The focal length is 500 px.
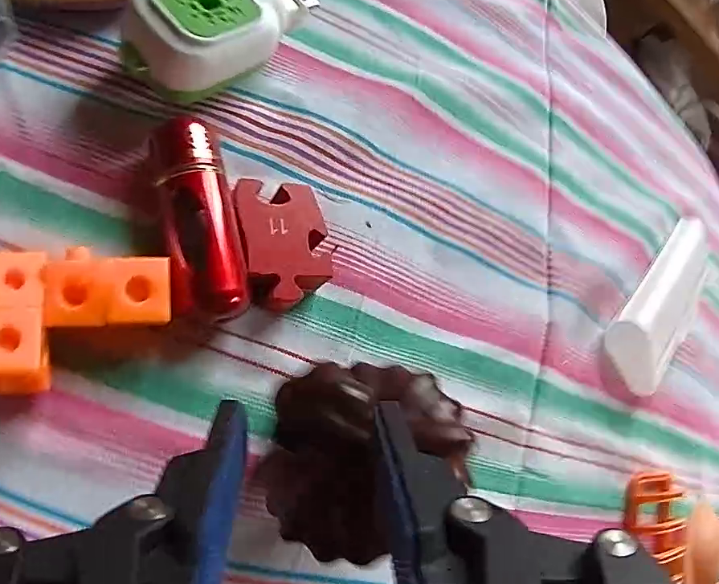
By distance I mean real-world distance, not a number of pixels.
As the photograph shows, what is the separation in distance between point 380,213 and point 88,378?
134 millimetres

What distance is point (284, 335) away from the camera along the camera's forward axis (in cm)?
17.6

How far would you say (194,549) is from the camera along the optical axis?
0.07m

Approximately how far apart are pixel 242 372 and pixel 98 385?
4.9 cm

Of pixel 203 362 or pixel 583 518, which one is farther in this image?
pixel 583 518

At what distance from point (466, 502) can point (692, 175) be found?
46.6 cm

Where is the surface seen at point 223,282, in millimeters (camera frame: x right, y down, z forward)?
(-42, -3, 148)

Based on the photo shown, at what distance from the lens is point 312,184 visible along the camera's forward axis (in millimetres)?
200

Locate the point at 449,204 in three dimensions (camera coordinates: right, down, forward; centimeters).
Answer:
(4.3, -4.1, 23.0)

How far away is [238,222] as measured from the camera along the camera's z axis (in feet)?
0.54

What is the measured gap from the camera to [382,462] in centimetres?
10.1

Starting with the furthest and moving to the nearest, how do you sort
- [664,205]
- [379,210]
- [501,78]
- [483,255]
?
[664,205] > [501,78] > [483,255] > [379,210]

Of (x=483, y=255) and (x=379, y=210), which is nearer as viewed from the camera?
(x=379, y=210)

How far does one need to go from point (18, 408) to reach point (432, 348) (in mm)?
158

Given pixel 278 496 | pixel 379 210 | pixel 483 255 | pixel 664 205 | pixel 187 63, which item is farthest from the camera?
pixel 664 205

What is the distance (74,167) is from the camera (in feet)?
0.51

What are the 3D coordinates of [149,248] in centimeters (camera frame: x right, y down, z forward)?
(-7.3, -1.5, 16.1)

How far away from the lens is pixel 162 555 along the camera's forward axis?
6.8 cm

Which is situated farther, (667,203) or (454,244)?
(667,203)

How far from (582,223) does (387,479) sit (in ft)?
0.78

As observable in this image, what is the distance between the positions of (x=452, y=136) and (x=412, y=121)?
0.081ft

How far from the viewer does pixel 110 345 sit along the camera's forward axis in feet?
0.48

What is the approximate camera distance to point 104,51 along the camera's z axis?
17.2 cm
